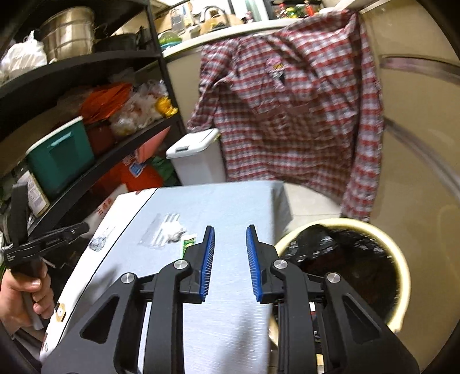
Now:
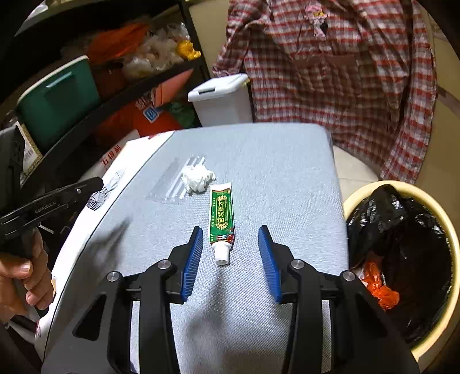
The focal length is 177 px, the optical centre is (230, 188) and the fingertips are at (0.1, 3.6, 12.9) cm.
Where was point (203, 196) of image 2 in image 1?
[178, 243]
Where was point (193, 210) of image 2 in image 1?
[170, 253]
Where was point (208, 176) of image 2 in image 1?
[180, 230]
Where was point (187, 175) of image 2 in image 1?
[165, 229]
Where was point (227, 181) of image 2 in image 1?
[193, 233]
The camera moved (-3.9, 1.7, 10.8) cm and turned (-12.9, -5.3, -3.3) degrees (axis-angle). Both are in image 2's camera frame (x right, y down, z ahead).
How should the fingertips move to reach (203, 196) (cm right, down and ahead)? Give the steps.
In image 1: (178, 243)
Lens distortion: small
Without the rotation = (178, 243) rotated by (12.9, 5.3, 3.3) degrees = (195, 198)
Disparity in x = 195 − 203 = -8 px, too small to triangulate
Depth ≈ 23.7 cm
Right of the camera = (x − centre x) × depth ÷ focal length = (203 − 230) × 23.7 ÷ 177 = -3.6 cm
Down from the camera = (y − centre y) × depth ÷ focal length = (196 − 188) × 23.7 ÷ 177 = 1.1 cm
From the fingertips = (right, down, depth) − fingertips = (-3.6, 1.1, 23.7) − (0.1, 3.6, 12.9) = (-3.7, -2.5, 10.8) cm
Between the fingers? no
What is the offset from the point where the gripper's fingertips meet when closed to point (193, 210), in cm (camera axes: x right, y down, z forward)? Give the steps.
In image 1: (170, 253)
Lens distortion: small
Without the rotation = (170, 253) rotated by (12.9, 5.3, 3.3) degrees = (188, 207)
Disparity in x = 188 − 193 = -5 px, too small to triangulate
Depth ≈ 22.4 cm
Right of the camera ≈ -4.8 cm
Down from the camera ≈ 2.9 cm
From the fingertips = (right, down, depth) − fingertips = (-4.8, 2.9, 22.4) − (0.1, 3.6, 12.9) = (-4.9, -0.7, 9.5) cm
Between the fingers? no
